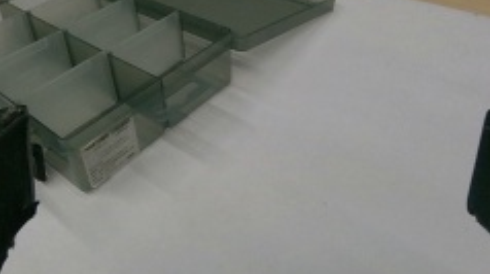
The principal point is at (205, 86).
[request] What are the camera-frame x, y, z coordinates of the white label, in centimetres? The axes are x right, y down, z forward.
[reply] (-5.1, 3.5, 23.9)
